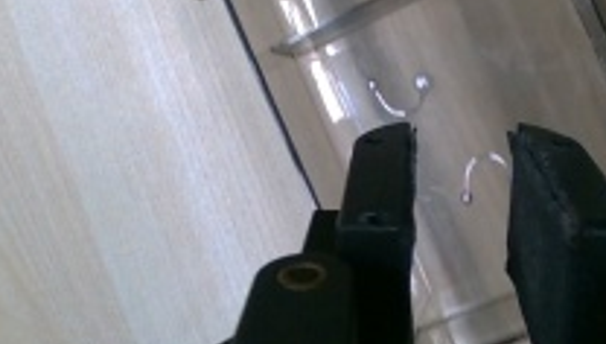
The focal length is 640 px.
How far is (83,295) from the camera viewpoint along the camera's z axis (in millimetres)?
200

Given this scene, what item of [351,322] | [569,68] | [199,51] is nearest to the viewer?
[351,322]

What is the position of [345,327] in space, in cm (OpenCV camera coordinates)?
(0.4, 1.5, 6.3)

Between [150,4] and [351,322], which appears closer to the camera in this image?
[351,322]

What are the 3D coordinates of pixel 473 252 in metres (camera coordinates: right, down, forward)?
(0.048, 0.023, 0.175)

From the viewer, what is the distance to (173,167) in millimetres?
191

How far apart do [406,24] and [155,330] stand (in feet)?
0.376

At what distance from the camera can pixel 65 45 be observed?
194mm

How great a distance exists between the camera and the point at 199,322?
193 millimetres

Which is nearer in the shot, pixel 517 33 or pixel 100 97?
pixel 517 33

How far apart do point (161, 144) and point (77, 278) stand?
0.154ft

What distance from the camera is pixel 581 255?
66 millimetres

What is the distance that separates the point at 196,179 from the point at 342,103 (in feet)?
0.156

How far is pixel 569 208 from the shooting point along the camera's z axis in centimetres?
7.0

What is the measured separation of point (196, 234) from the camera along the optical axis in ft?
0.627

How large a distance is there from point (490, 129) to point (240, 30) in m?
0.075

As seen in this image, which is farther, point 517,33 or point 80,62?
point 80,62

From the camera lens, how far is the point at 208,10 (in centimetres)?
18.5

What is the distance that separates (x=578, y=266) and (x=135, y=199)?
14.9cm

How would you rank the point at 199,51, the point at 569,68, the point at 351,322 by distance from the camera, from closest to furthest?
the point at 351,322, the point at 569,68, the point at 199,51

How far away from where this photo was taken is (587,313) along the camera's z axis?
68 mm

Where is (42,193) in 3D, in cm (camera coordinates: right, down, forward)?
(-7.5, 0.6, 20.0)
